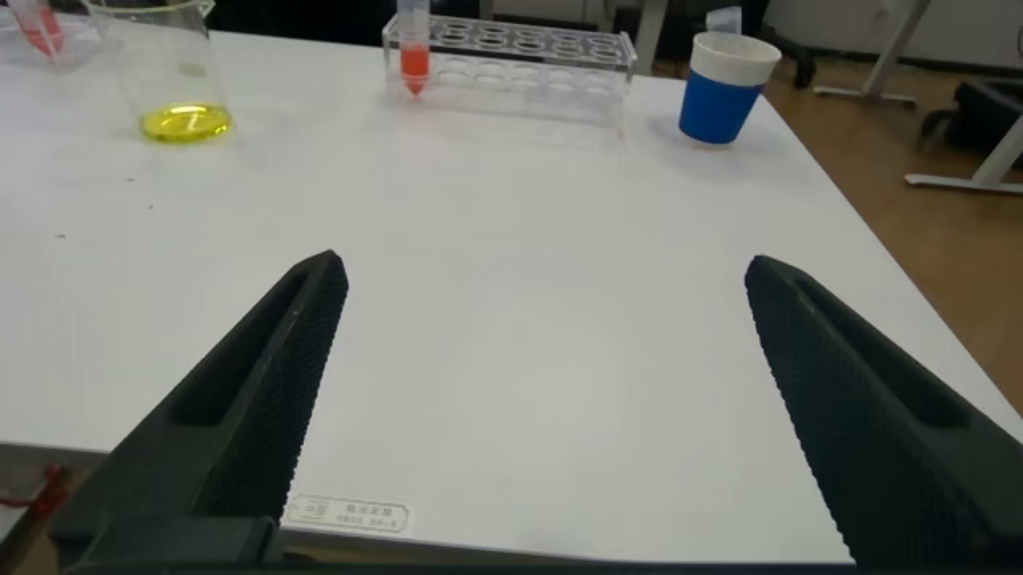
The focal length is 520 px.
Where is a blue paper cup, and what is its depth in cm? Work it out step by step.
Pixel: (732, 61)
Edge pixels: (720, 143), (739, 36)
Span in the image = sqrt((739 - 720)**2 + (143 - 36)**2) = 109 px
Actual span ~ 10.1 cm
Depth = focal length * actual span / span in the image = 520 * 10.1 / 109 = 48.2 cm
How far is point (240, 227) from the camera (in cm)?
36.2
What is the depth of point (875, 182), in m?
2.007
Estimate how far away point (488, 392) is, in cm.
27.8
